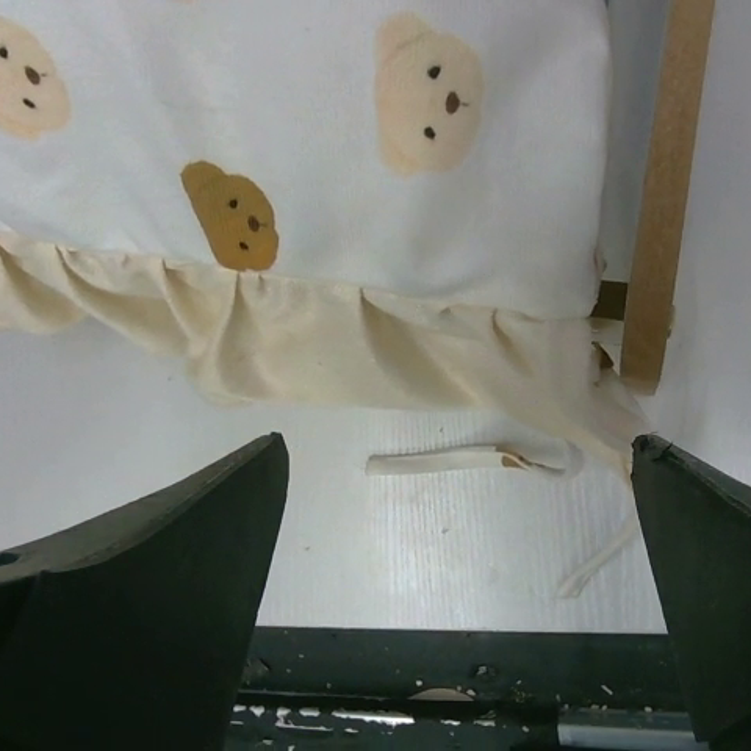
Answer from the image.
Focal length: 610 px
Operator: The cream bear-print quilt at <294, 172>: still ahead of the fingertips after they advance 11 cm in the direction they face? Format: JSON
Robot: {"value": false}
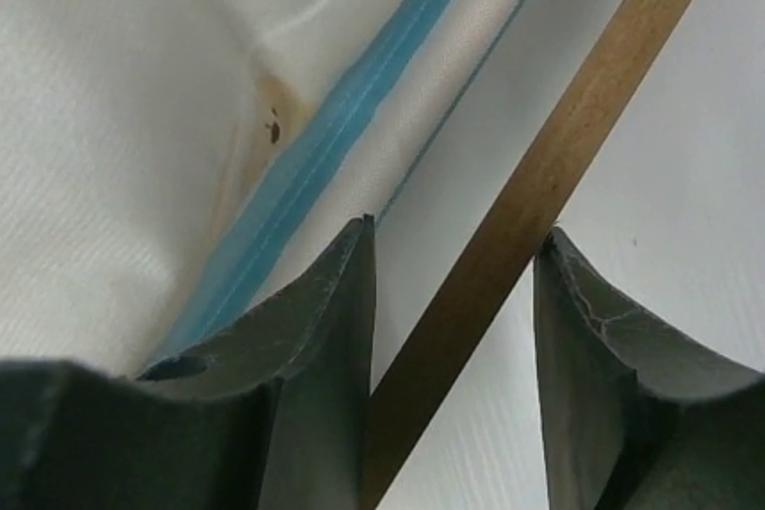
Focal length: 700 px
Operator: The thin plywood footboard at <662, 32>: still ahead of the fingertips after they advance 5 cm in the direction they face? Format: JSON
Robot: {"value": false}
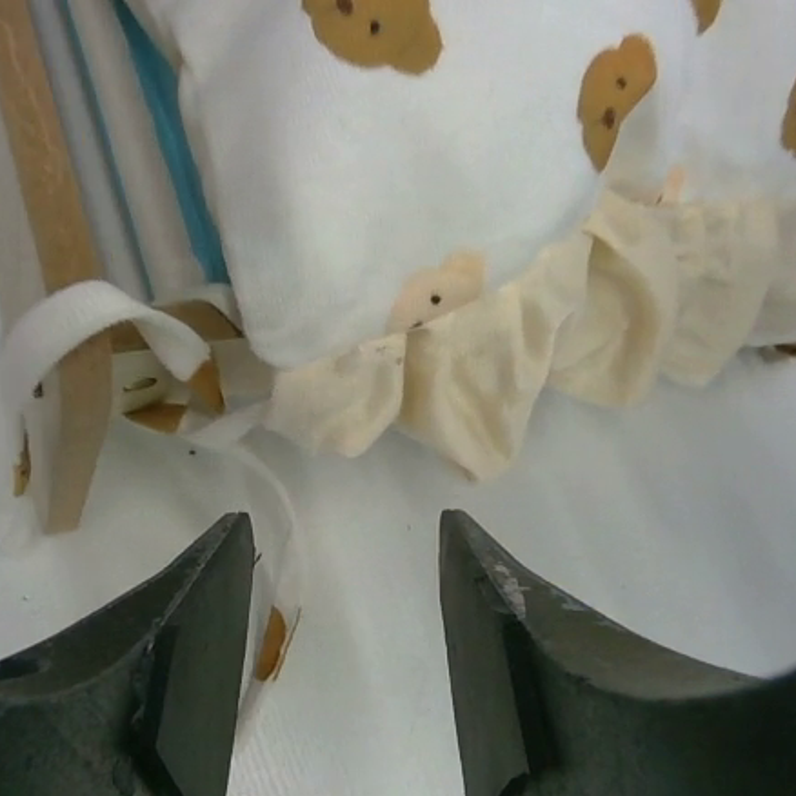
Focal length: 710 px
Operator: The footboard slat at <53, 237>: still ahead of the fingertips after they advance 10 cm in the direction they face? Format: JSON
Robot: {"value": false}
